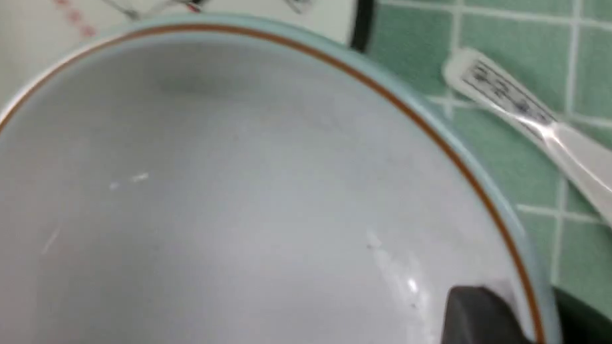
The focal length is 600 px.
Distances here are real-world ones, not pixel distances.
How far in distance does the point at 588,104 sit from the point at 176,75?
17.6 centimetres

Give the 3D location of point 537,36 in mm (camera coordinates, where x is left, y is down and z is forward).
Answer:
(-92, -54, 245)

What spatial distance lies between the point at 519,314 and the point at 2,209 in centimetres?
12.6

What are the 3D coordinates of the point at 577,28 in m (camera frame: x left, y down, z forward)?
(-0.108, -0.057, 0.245)

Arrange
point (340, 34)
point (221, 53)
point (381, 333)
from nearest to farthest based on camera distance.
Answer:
1. point (221, 53)
2. point (381, 333)
3. point (340, 34)

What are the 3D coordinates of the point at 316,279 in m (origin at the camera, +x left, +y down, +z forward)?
(-0.003, 0.027, 0.154)

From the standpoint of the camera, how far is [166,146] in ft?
0.50

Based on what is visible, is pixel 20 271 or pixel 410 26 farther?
pixel 410 26

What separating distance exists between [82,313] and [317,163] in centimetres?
7.9

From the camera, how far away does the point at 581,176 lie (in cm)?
24.2

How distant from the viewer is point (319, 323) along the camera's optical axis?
0.15 m

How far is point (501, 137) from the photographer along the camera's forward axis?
0.25 meters

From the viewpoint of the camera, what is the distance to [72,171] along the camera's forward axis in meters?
0.15

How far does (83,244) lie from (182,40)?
0.224 ft

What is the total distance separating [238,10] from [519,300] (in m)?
0.18

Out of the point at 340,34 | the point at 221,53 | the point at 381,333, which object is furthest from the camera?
the point at 340,34

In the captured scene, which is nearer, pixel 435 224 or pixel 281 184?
pixel 435 224

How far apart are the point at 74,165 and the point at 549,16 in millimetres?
191

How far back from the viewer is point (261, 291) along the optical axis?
159 millimetres

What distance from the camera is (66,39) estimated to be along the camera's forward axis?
10.06 inches

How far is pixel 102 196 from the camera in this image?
0.521 feet

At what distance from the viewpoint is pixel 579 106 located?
0.795ft
